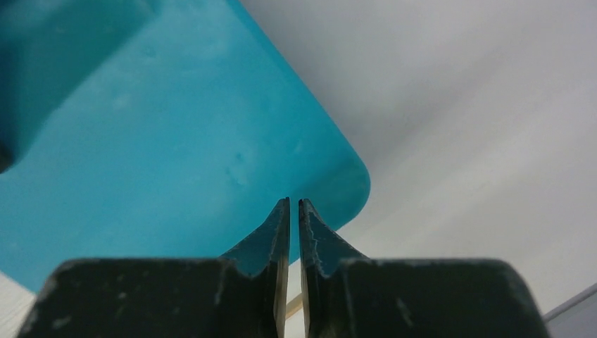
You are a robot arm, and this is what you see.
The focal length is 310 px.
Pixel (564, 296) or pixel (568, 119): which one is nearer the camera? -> pixel (568, 119)
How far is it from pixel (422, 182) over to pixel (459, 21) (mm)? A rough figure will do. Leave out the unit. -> 115
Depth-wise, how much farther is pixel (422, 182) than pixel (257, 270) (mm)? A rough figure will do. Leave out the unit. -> 170
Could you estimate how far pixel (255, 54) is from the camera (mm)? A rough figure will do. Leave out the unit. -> 140
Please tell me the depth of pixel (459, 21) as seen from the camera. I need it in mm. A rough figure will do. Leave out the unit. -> 201
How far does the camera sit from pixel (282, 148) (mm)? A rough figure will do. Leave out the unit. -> 156
